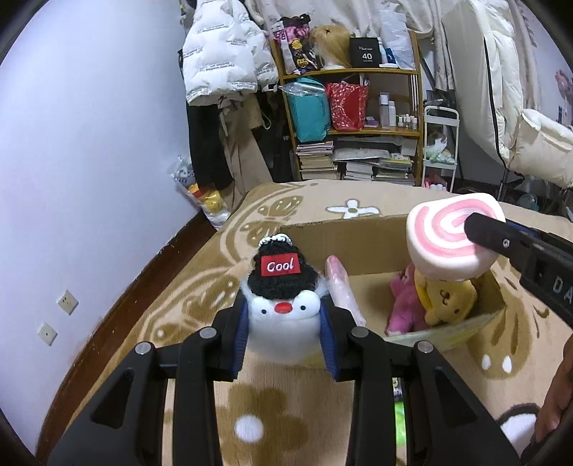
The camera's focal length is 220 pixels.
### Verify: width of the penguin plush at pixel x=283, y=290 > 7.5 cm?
no

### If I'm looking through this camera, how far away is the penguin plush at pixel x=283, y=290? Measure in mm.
Estimated at 95 mm.

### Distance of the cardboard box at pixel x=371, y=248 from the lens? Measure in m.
Depth: 0.276 m.

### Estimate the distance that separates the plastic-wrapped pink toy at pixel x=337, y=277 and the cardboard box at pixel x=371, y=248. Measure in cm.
Just about 6.2 cm.

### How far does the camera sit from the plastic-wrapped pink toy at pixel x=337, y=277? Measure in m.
Approximately 0.262 m.

